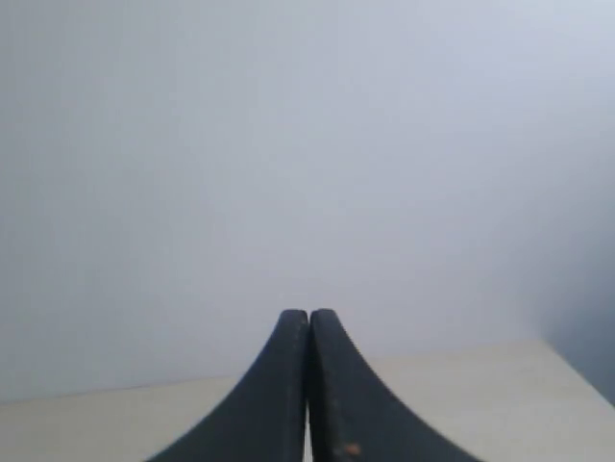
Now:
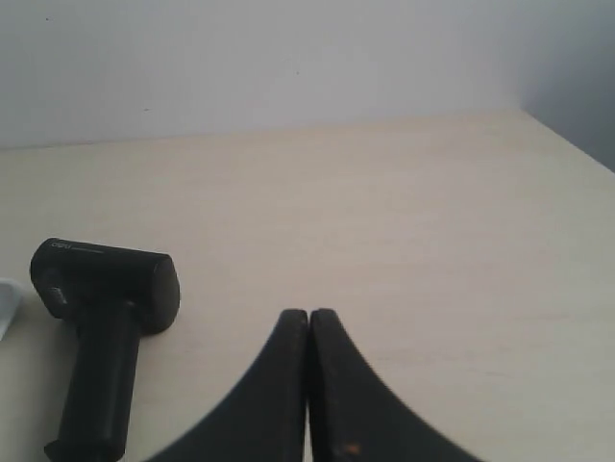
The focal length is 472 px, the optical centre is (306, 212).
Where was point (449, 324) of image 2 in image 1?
out of view
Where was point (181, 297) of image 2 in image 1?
out of view
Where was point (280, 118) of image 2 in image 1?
hidden
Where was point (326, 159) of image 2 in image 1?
hidden
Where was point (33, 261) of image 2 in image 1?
out of view
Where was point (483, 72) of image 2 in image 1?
[522, 309]
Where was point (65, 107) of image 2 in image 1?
[168, 352]
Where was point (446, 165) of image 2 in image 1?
[497, 409]
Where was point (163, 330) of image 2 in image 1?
out of view
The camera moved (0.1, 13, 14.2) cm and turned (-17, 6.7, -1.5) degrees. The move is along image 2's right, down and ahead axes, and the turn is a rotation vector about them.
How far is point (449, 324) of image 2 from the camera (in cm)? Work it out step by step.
Same point in image 1: out of view, so can't triangulate
Depth: about 37.4 cm
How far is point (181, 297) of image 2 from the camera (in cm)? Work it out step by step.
Same point in image 1: out of view, so can't triangulate
Depth: about 40.6 cm
